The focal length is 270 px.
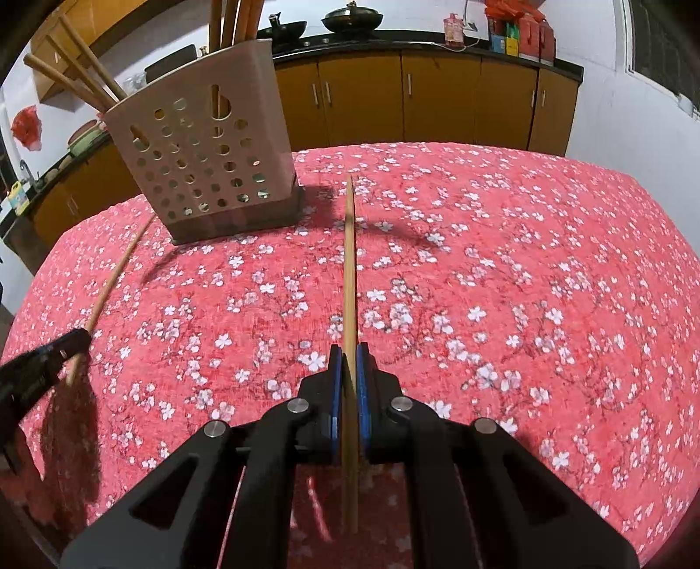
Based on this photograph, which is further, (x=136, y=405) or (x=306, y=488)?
(x=136, y=405)

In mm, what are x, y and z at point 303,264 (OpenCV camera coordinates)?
(-30, -13, 177)

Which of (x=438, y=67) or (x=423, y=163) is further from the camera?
(x=438, y=67)

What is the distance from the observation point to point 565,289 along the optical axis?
5.51 inches

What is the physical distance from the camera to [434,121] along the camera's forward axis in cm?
112.9

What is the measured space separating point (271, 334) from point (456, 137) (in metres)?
1.46

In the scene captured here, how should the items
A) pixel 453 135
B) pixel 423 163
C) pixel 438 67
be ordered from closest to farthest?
1. pixel 423 163
2. pixel 438 67
3. pixel 453 135

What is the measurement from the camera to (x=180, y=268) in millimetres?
191

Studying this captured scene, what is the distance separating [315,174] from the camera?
0.26m

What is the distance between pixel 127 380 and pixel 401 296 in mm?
190

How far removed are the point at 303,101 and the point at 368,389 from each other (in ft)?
4.25

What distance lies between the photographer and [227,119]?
134 millimetres

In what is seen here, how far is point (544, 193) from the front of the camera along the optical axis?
215 millimetres

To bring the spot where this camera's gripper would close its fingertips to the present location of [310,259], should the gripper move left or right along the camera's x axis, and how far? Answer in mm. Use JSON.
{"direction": "left", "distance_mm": 27}

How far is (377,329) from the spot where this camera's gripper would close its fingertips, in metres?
0.02

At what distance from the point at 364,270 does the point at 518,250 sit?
4.50 inches

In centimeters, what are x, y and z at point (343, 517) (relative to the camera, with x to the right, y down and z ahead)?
(-0.3, 9.5, 8.0)

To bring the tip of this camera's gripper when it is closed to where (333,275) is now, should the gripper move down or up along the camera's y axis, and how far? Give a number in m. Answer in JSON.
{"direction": "up", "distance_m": 0.042}

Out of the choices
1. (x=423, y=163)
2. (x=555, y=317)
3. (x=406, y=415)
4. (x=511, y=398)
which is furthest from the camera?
(x=423, y=163)

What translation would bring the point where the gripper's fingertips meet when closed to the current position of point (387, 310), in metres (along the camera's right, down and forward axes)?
(0.020, -0.022, 0.018)

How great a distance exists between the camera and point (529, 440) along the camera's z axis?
9.0 centimetres

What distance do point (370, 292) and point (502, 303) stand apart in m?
0.08

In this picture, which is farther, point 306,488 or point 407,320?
point 407,320

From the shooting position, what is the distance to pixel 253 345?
0.460ft

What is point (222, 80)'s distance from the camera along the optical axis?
11.1cm

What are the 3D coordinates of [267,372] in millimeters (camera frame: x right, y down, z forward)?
(-42, 45, 130)

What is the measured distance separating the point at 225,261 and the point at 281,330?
0.268ft
